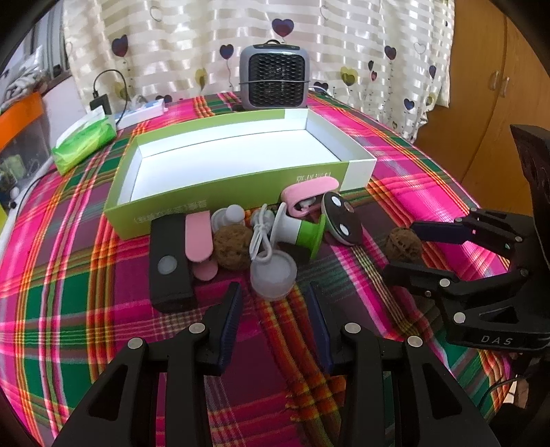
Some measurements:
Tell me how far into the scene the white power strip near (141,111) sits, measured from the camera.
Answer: 326 millimetres
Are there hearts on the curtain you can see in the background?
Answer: Yes, it has hearts on it.
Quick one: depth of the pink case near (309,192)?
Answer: 160 millimetres
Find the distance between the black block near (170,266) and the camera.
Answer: 112 millimetres
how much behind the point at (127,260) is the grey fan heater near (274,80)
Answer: 146 millimetres
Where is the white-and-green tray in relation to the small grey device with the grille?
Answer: The white-and-green tray is in front of the small grey device.
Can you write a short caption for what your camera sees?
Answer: Robot arms over a cluttered plaid tabletop
